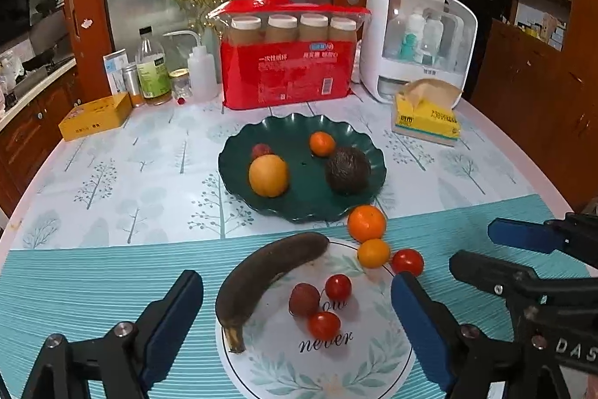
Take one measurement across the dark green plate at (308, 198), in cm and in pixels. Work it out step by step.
Physical span ≈ 23.7 cm
Edges: (219, 169), (385, 165)
Apparent span = √((385 − 219)² + (169 − 165)²) = 166 px
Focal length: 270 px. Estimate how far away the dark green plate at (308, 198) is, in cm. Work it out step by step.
Distance = focal length × physical span ÷ apparent span = 270 × 23.7 ÷ 166 = 38.5 cm
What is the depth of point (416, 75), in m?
0.507
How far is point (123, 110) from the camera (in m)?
0.516
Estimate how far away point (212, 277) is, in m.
0.276
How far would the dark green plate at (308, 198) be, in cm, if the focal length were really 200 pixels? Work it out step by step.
Distance = focal length × physical span ÷ apparent span = 200 × 23.7 ÷ 166 = 28.6 cm
